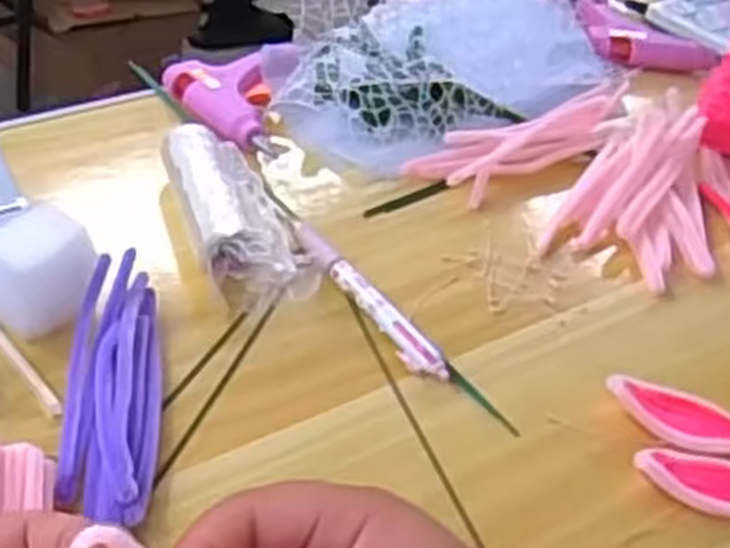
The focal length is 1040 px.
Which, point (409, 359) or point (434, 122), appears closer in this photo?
point (409, 359)

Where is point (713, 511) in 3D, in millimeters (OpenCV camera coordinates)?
(153, 105, 495)

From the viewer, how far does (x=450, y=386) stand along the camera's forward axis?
0.534 meters

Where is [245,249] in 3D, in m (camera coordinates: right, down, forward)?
(-0.063, -0.013, 0.541)

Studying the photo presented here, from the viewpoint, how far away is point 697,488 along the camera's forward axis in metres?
0.499

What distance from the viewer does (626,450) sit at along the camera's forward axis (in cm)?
51.6

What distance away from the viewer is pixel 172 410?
490mm

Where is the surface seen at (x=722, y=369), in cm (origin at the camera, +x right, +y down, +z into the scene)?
(18.4, 4.9, 57.5)

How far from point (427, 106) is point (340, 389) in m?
0.248

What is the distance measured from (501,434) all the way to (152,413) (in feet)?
0.551

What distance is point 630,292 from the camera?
2.021 feet

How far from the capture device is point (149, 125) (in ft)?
2.295

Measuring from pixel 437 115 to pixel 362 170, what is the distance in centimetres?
6.9

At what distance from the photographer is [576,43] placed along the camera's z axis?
816 millimetres

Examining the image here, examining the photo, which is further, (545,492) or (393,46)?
(393,46)

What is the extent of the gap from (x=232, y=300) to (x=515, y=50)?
1.053 feet

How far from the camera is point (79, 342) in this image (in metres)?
0.493

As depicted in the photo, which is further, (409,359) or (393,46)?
(393,46)

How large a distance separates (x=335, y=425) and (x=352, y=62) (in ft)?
0.957

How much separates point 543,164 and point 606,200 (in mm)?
57

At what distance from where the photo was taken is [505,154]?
0.691 m
